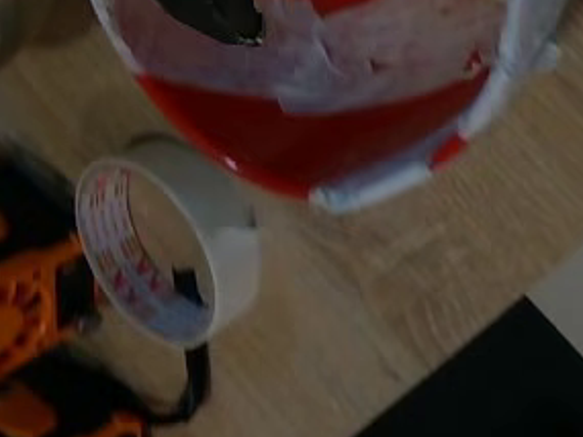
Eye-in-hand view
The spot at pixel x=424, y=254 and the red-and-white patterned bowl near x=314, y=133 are 11.0 cm apart.
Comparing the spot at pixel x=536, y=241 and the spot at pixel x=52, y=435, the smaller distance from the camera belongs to the spot at pixel x=536, y=241.
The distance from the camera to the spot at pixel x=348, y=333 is 39.3 cm.
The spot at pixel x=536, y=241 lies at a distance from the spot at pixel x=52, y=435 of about 34.2 cm.
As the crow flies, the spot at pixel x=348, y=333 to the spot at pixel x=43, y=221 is 20.7 cm.
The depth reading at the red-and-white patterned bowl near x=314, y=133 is 24.7 cm.
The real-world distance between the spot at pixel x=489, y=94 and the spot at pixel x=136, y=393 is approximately 40.9 cm.
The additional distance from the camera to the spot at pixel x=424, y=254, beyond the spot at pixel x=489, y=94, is 14.5 cm.
